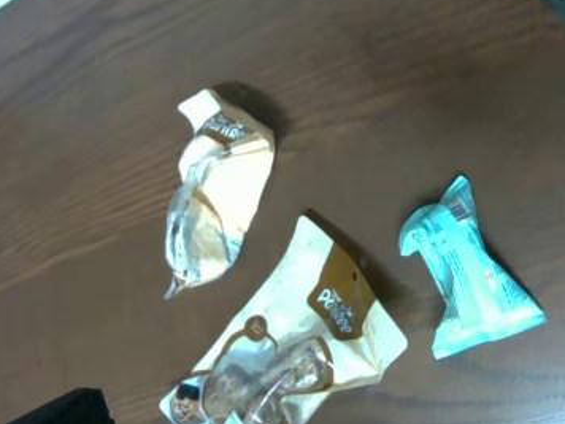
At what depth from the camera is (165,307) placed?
530 mm

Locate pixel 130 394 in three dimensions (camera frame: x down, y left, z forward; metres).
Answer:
(0.184, 0.151, 0.535)

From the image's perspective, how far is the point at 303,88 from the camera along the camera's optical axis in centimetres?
49.4

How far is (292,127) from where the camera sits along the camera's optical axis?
493mm

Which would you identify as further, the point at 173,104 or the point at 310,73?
the point at 173,104

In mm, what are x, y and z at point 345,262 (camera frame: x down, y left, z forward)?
(42, -52, 420)

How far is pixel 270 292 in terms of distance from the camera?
476 millimetres

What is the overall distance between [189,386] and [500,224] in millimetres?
315

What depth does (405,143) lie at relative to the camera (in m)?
0.439

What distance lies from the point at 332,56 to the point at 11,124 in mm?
417

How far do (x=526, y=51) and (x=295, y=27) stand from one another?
0.216 meters

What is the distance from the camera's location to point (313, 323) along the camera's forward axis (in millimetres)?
443

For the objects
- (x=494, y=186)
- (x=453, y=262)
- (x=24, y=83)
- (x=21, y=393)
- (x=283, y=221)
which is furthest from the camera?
(x=24, y=83)

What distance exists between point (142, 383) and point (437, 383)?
29.7cm

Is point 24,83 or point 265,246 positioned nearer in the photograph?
point 265,246

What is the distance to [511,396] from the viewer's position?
1.215 ft

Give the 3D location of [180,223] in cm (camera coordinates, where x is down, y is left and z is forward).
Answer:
(1.0, 8.7, 46.5)

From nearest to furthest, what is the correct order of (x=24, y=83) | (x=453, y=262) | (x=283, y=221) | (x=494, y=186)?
(x=453, y=262) → (x=494, y=186) → (x=283, y=221) → (x=24, y=83)

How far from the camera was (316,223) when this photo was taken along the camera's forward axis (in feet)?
1.532

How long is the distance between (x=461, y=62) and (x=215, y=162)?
0.753ft

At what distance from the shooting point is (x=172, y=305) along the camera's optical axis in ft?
1.728

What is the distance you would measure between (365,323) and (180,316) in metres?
0.208

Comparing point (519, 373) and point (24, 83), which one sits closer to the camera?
point (519, 373)
